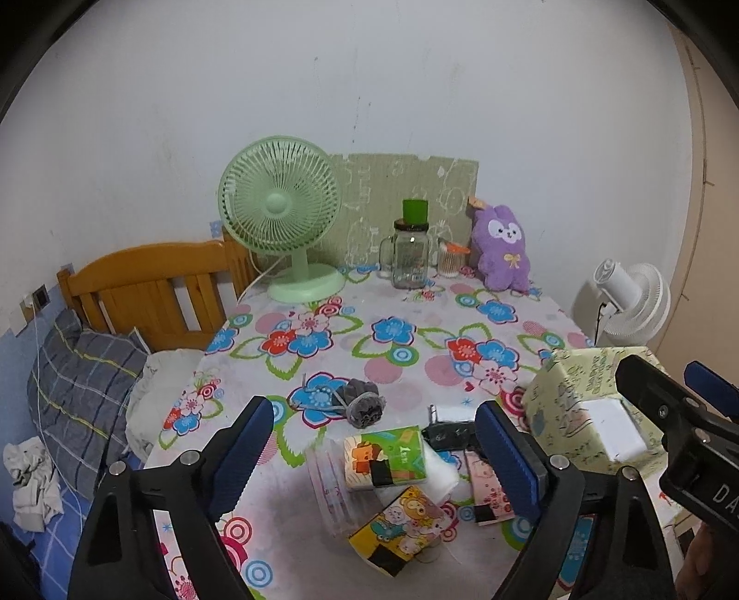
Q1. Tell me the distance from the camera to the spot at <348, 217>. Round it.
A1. 65 cm

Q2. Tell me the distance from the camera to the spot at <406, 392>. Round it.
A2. 35 cm

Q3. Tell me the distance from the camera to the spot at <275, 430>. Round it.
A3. 30 cm

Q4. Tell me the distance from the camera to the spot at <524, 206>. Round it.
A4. 63 cm

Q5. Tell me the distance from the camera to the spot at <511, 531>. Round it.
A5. 19 cm

